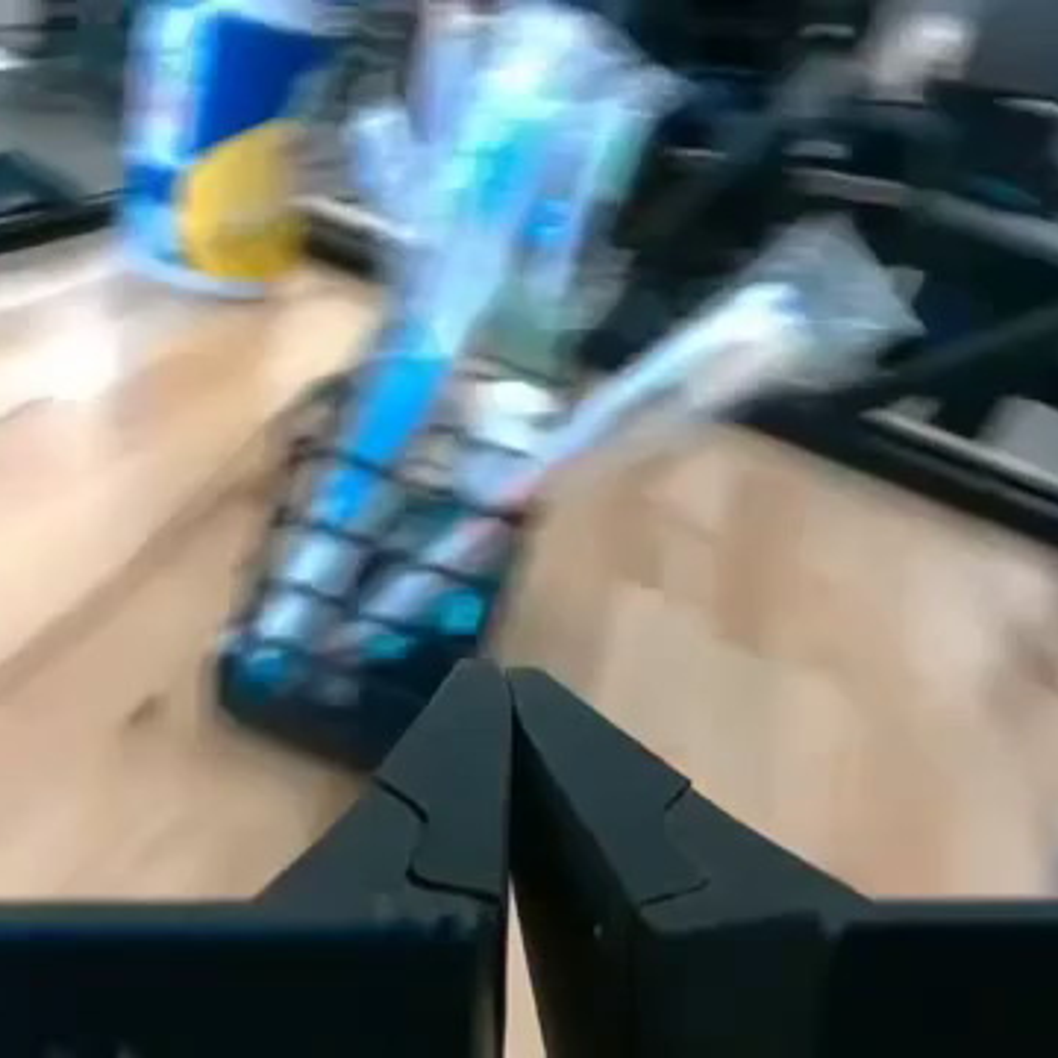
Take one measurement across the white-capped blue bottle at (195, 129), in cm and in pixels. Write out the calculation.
Real span ≈ 10.2 cm
Opposite edges: (126, 115), (296, 151)
Apparent span = √((296 - 126)² + (151 - 115)²) = 174 px
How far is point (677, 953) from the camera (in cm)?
5.4
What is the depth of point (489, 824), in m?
0.069
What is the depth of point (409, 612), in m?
0.272
